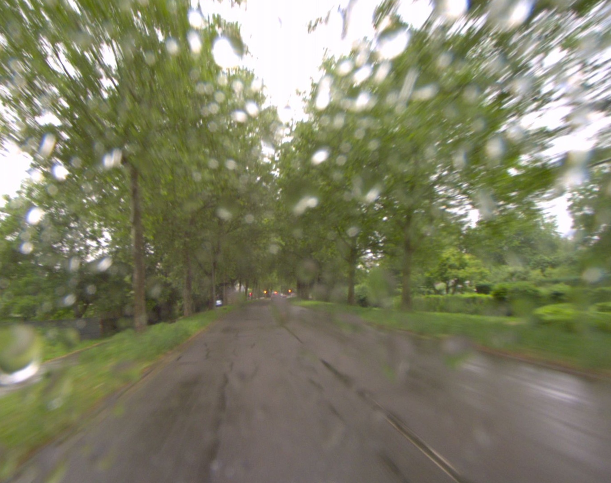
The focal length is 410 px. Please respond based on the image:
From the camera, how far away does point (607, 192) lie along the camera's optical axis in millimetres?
18353

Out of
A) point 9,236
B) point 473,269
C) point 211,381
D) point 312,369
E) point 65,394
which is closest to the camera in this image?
point 65,394

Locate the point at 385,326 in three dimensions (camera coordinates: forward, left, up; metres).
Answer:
(16.98, -3.12, -3.55)

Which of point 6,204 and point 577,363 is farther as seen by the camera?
point 6,204

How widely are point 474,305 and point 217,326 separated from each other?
25.3m

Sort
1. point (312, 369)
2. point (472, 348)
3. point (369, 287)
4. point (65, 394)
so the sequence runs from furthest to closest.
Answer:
point (369, 287), point (472, 348), point (312, 369), point (65, 394)

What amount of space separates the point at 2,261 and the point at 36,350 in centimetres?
1167

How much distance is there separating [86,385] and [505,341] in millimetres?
9127

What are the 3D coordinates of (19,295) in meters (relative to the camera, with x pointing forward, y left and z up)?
(24.98, 19.56, -3.51)

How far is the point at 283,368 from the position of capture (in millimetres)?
8623

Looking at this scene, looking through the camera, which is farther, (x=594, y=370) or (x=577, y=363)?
(x=577, y=363)

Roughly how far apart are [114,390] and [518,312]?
32291mm

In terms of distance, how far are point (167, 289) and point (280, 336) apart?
24.3 metres

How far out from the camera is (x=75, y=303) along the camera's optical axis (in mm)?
30756

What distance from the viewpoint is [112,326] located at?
100ft

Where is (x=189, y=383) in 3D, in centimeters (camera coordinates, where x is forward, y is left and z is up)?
(736, 227, -274)

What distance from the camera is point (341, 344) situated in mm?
11975

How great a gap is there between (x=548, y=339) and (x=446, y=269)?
41.4 meters

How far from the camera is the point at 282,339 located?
13568 mm

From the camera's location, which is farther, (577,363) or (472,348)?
(472,348)

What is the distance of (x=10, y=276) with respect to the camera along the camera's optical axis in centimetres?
2808

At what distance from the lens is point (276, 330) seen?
16.9 m

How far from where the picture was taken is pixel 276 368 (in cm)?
859
